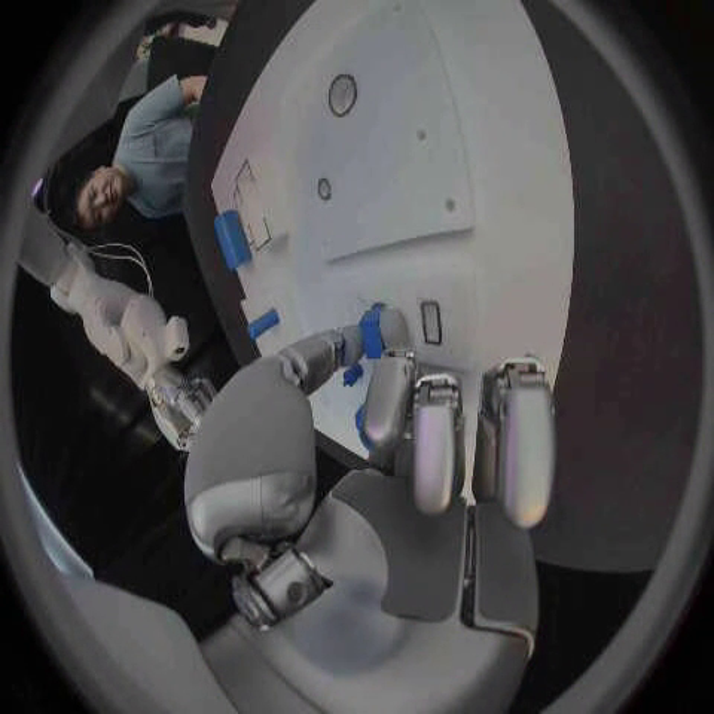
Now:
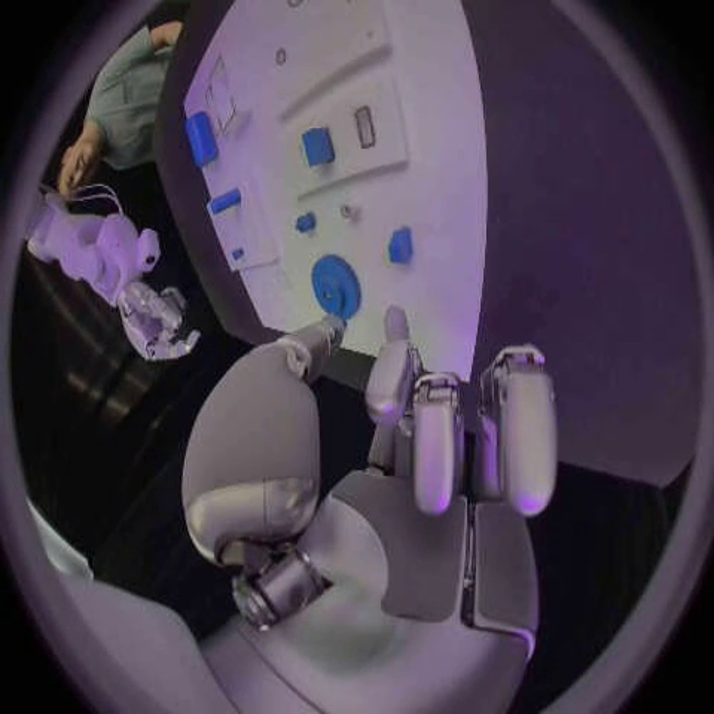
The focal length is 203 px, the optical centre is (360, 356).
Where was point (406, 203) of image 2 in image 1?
[466, 396]
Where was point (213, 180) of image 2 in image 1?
[248, 283]
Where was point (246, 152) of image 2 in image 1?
[283, 274]
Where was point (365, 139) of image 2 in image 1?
[431, 331]
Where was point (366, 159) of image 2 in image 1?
[430, 352]
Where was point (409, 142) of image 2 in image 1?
[480, 345]
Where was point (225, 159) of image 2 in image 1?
[259, 267]
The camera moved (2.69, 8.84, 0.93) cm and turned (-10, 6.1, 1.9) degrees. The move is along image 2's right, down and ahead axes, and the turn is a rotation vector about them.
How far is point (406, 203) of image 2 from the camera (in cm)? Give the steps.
Same point in image 1: (466, 396)
Lens distortion: too large to triangulate
Estimated depth: about 13.3 cm
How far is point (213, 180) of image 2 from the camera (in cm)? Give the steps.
Same point in image 1: (248, 283)
Lens distortion: too large to triangulate
Estimated depth: about 21.7 cm
